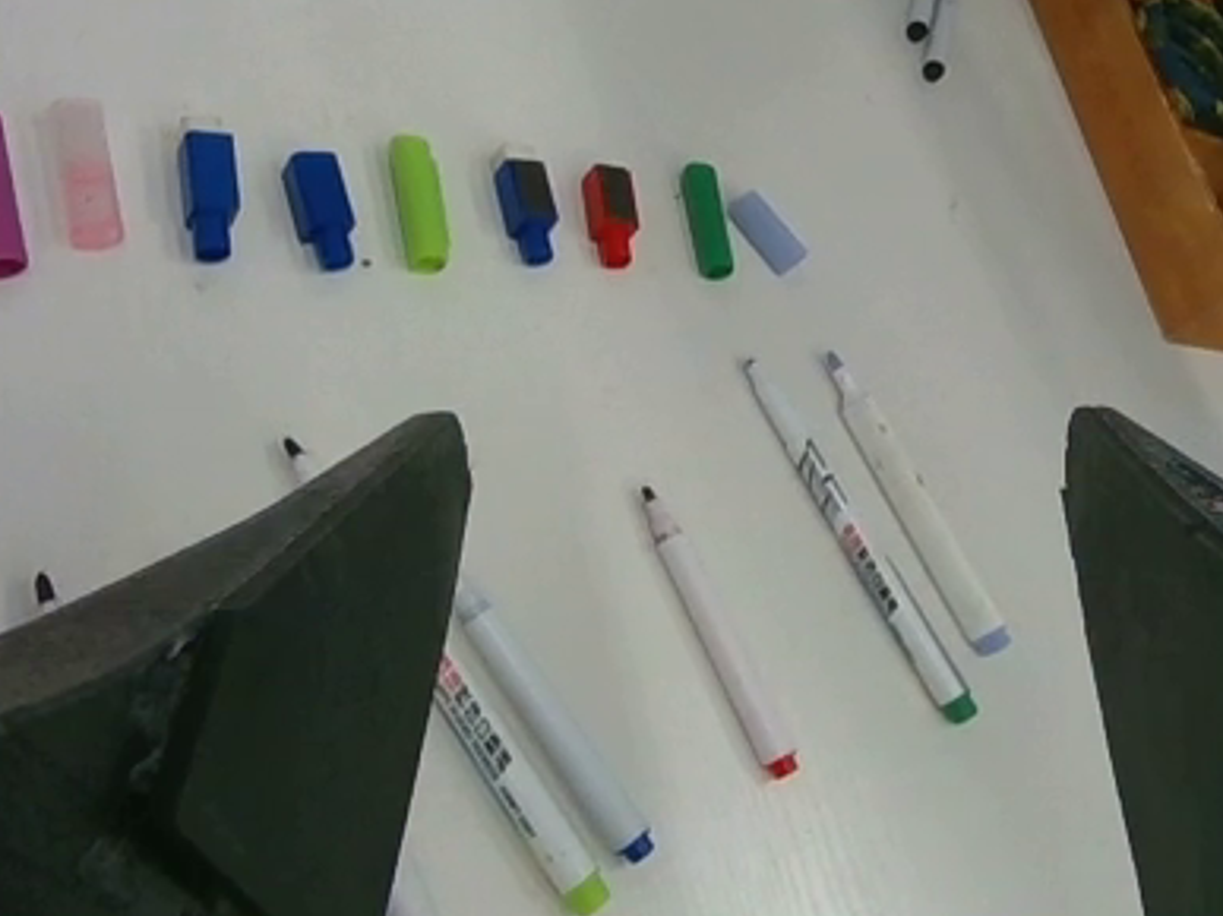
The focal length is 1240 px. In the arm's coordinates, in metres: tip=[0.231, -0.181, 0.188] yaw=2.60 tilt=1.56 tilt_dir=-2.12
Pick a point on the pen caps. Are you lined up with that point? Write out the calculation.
Pen caps: pixel (415, 200)
Going straight down, the gripper lands at: (320, 804)
Offset right in the image ≈ -0.012 m, ignoring height (the point only appears right of the landing spot because of the viewpoint)
Offset up in the image ≈ 0.162 m
Image right, in the arm's axes = (cos(yaw), sin(yaw)) = (cos(2.60), sin(2.60)) = (-0.857, 0.516)
Image up, in the arm's axes = (-sin(yaw), cos(yaw)) = (-0.516, -0.857)
Move = offset right · image right + offset up · image up = -0.012 · (-0.857, 0.516) + 0.162 · (-0.516, -0.857) = (-0.073, -0.145) m
Goal = tip + move = (0.231, -0.181) + (-0.073, -0.145) = (0.158, -0.326) m
Distance to move = √((-0.073)² + (-0.145)²) = 0.162 m
Lined up (within 0.02 m)? 0.162 ≥ 0.02, so no
